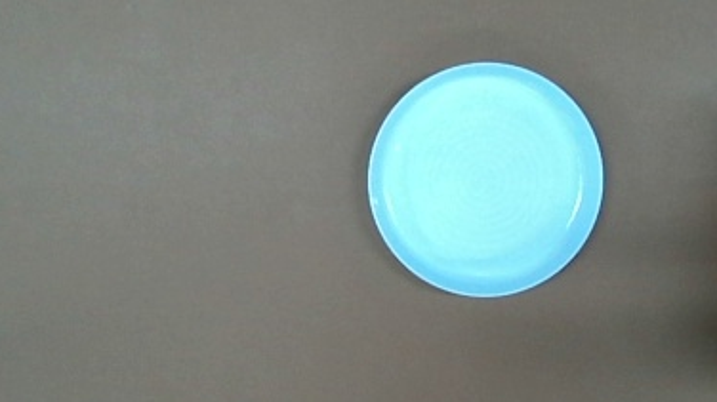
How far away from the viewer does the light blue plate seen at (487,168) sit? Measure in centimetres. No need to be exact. 60 cm
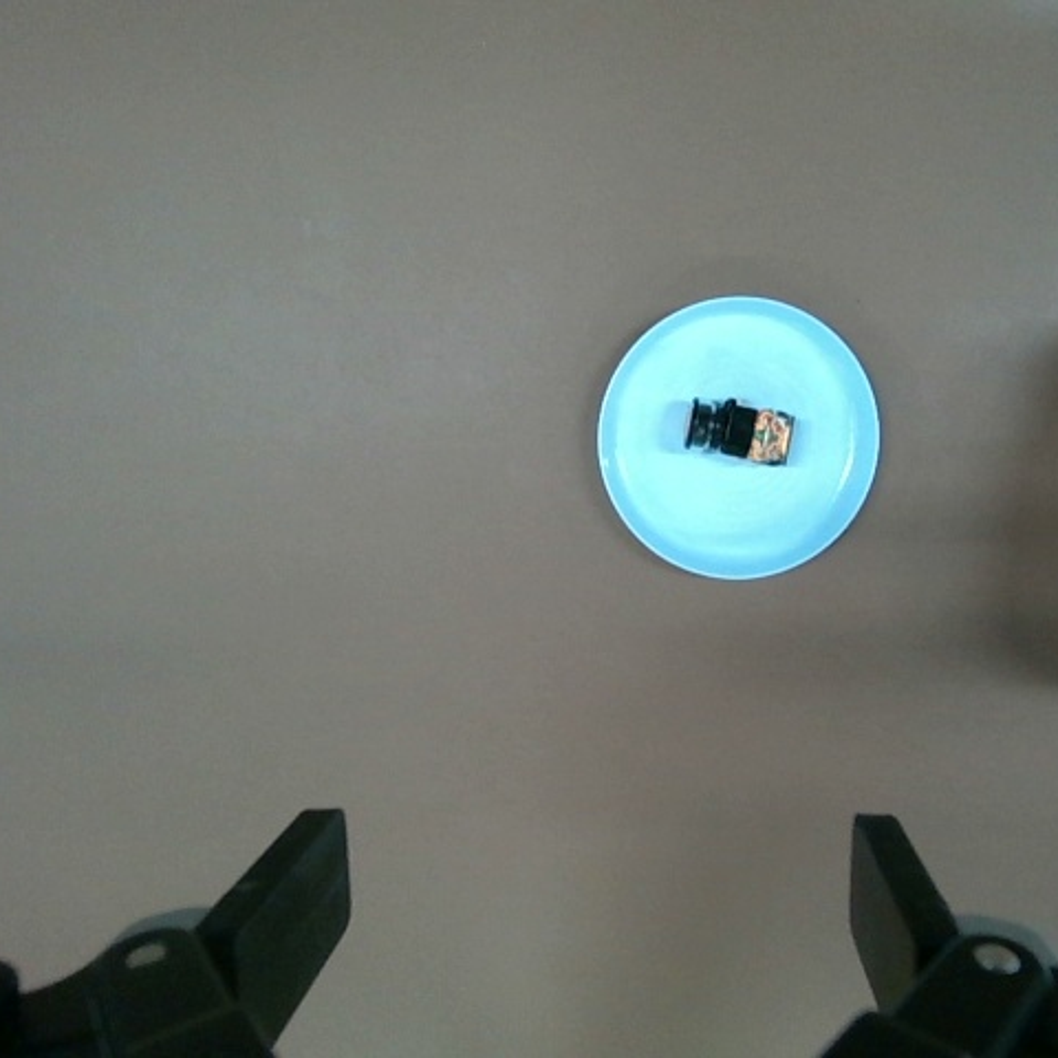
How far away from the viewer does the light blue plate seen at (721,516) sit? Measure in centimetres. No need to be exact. 59 cm
